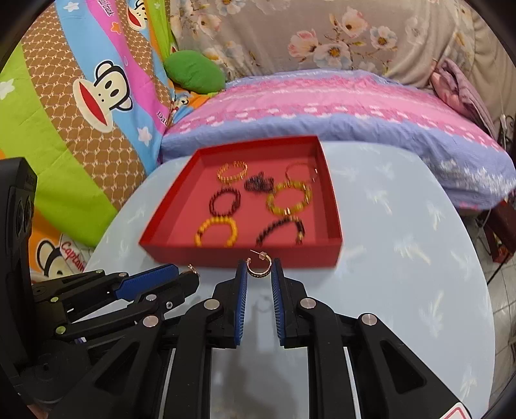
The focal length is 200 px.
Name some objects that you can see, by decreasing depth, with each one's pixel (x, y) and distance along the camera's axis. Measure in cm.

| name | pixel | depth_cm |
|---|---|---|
| green pillow | [192, 70] | 72.4 |
| gold bracelet | [227, 180] | 35.6 |
| gold bracelet | [302, 186] | 30.6 |
| black bead bracelet | [236, 204] | 30.6 |
| red box | [168, 237] | 28.7 |
| gold bracelet | [228, 220] | 28.4 |
| black bead bracelet | [301, 234] | 24.1 |

